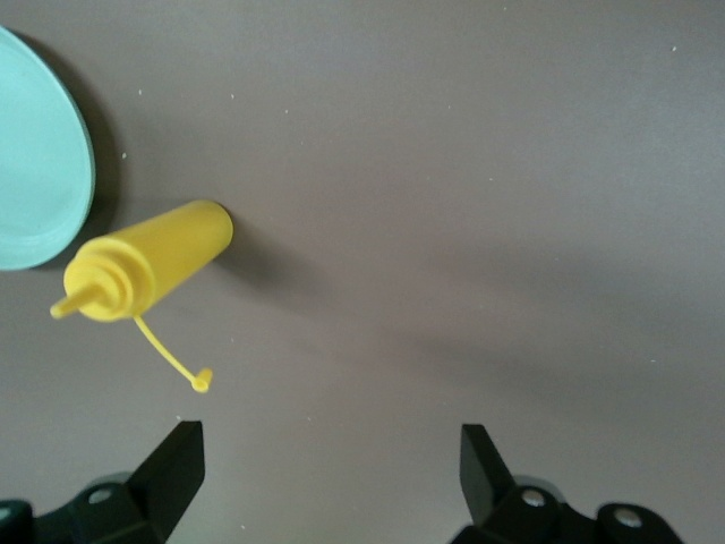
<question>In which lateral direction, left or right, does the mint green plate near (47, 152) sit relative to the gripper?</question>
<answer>left</answer>
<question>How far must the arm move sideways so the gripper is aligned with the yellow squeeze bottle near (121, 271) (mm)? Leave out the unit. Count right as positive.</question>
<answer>-117</answer>
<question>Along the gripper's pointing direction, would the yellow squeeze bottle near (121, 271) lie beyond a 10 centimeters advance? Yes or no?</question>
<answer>no</answer>
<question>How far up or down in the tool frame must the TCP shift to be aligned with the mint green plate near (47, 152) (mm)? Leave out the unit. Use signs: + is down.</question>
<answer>-136</answer>
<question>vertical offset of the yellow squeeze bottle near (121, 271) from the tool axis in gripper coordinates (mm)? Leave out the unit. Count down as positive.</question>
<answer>-53</answer>
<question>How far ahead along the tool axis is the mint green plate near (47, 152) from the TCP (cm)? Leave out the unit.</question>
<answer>21.1</answer>
